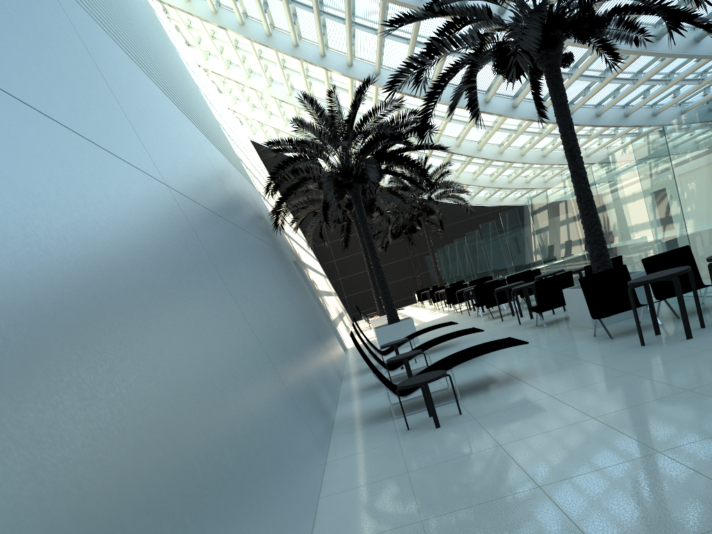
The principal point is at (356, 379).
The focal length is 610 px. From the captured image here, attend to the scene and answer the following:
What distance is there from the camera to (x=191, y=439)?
3.24m

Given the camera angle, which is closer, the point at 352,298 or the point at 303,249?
the point at 303,249

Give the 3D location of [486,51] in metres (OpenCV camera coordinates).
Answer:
(1.98, -4.98, 9.19)

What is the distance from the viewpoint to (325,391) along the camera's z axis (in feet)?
30.4

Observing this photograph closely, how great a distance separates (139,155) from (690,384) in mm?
5417

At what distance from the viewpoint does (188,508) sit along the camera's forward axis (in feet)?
9.09

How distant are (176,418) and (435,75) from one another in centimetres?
1912

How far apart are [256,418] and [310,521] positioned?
0.90m

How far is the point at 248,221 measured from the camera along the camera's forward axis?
38.8 feet

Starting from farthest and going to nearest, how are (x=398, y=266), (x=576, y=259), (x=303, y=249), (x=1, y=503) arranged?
(x=398, y=266), (x=303, y=249), (x=576, y=259), (x=1, y=503)

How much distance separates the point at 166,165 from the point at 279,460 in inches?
156

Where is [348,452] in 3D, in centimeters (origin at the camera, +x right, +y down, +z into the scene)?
(-8, 78, 650)

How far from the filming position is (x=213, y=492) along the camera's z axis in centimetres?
314

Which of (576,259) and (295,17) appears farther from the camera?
(295,17)

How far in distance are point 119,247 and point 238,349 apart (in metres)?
1.72

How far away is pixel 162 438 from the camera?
2.91 metres

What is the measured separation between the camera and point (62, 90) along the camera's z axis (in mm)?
4443

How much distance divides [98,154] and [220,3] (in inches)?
763

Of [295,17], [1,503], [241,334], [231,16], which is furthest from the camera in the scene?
[231,16]

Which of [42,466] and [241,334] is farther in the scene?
[241,334]

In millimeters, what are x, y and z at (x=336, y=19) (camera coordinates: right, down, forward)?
(-552, -10415, 17503)

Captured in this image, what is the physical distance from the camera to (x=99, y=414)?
8.11ft

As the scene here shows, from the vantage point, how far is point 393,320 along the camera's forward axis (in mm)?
15678
